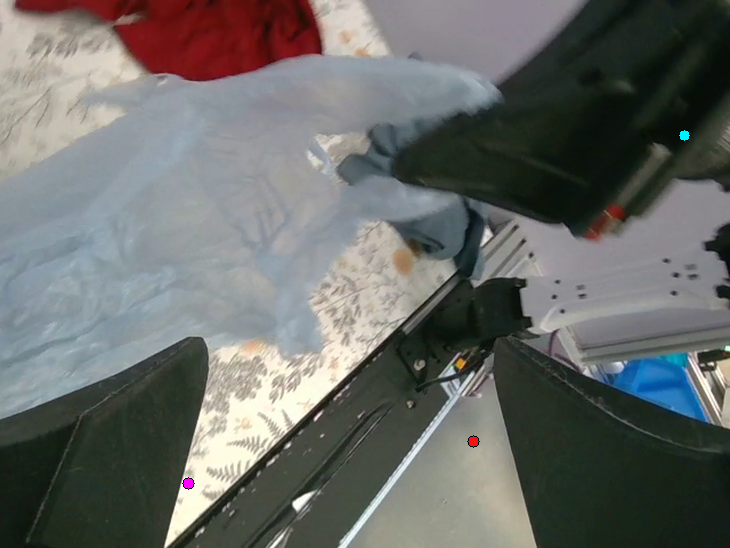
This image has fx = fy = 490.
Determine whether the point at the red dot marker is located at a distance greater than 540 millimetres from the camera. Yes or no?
Yes.
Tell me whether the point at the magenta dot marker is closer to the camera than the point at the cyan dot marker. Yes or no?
No.
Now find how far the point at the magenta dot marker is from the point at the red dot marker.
399 millimetres.
